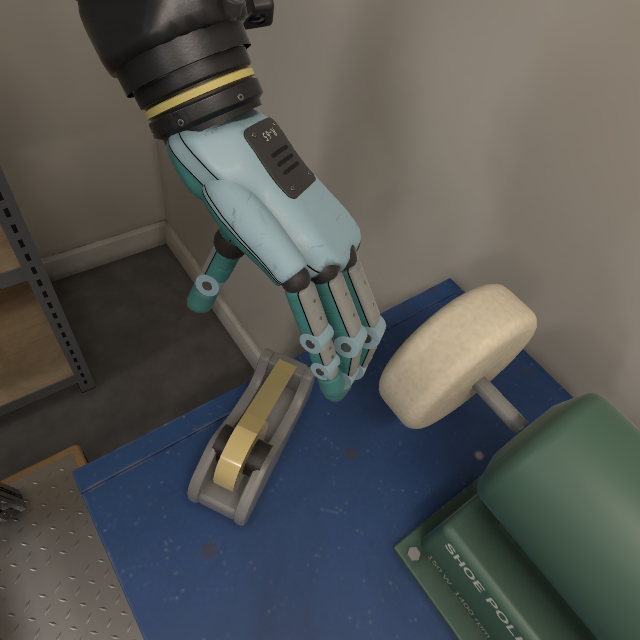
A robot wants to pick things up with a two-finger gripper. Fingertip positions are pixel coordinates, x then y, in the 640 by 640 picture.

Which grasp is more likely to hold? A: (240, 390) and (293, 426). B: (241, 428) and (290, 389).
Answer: A

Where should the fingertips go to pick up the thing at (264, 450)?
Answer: [[219, 408], [293, 443]]

